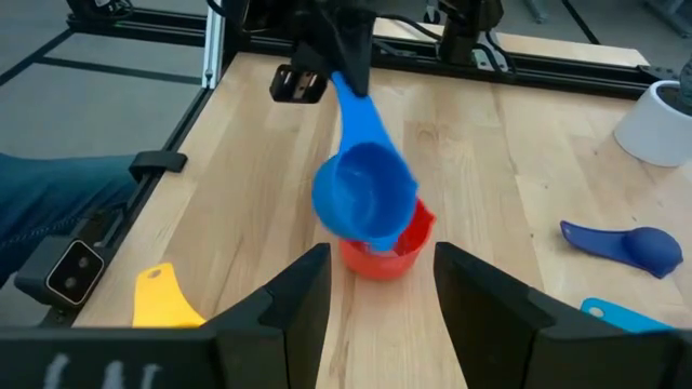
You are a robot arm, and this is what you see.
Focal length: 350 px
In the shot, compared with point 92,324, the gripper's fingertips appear higher.
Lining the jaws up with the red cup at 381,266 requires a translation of 19 mm to the right and 109 mm down.
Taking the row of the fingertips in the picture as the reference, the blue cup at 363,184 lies above it.
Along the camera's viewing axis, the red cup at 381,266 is 306 mm out.
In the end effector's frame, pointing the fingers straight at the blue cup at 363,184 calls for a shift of 2 mm to the right and 33 mm down.
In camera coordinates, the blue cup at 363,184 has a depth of 279 mm.
